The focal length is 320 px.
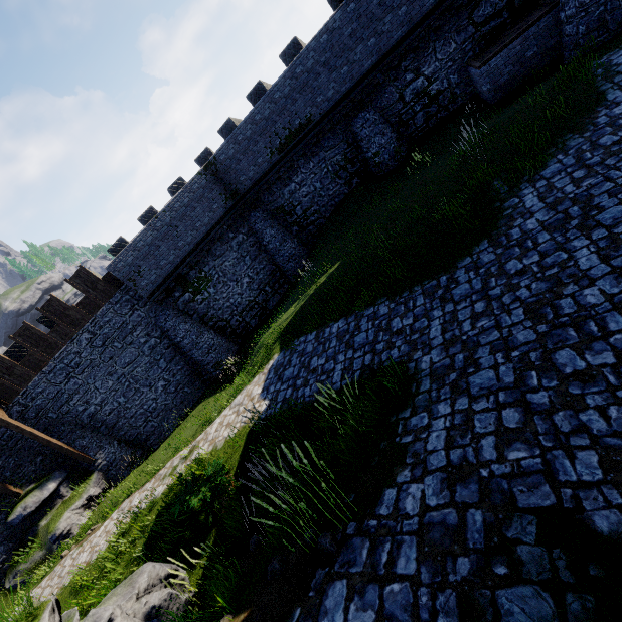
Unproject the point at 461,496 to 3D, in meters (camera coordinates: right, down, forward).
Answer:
(1.67, 2.07, 3.60)

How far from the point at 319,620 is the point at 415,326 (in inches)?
220

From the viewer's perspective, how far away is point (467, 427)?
4.35 meters

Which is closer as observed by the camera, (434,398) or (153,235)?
(434,398)

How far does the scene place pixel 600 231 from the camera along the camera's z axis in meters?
5.60

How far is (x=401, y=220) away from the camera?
11722 mm

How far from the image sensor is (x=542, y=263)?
6022 millimetres

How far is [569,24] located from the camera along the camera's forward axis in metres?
10.7

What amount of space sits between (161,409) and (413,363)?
18.7 m

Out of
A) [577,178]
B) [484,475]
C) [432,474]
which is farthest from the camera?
[577,178]

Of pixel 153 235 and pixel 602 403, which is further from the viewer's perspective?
pixel 153 235

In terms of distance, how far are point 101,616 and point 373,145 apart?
18277 millimetres

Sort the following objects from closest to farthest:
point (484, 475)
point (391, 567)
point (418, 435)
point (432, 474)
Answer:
1. point (391, 567)
2. point (484, 475)
3. point (432, 474)
4. point (418, 435)

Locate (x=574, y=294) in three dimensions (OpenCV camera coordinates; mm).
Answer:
(4140, -268, 5072)

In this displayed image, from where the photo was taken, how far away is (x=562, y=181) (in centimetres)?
726

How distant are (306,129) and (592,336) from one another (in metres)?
16.3

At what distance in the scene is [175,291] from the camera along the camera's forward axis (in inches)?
774

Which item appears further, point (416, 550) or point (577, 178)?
point (577, 178)

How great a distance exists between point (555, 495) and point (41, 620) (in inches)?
358

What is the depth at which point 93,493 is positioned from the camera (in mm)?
17473

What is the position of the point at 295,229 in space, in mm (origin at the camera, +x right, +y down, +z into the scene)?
(-1041, -5360, 21179)

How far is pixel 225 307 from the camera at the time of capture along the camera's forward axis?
2109 centimetres

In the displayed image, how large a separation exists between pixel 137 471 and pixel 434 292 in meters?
18.4
